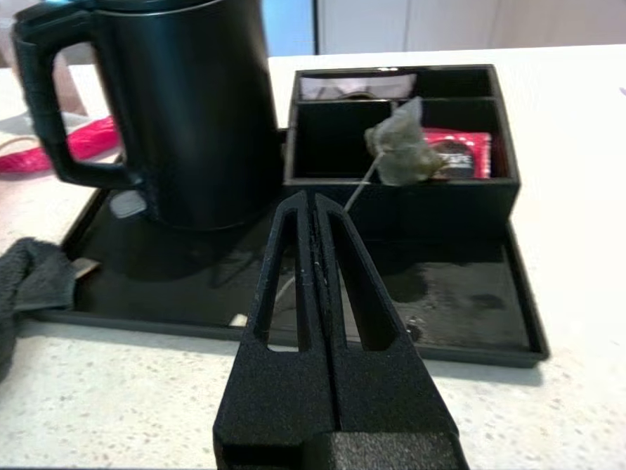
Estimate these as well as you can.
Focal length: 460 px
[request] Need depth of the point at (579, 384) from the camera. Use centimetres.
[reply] Looking through the camera, the point at (579, 384) is about 29.5 centimetres away.
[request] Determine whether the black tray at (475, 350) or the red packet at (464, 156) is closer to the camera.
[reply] For the black tray at (475, 350) versus the red packet at (464, 156), closer to the camera is the black tray.
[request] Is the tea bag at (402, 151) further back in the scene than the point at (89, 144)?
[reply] No
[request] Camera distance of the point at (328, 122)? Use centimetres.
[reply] The z-distance from the camera to the point at (328, 122) is 37.5 centimetres.
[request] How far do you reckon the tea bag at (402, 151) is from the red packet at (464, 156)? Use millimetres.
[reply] As the crow flies, the tea bag at (402, 151) to the red packet at (464, 156) is 81 millimetres.
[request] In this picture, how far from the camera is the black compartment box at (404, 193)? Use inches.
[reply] The distance from the camera to the black compartment box at (404, 193) is 12.9 inches.
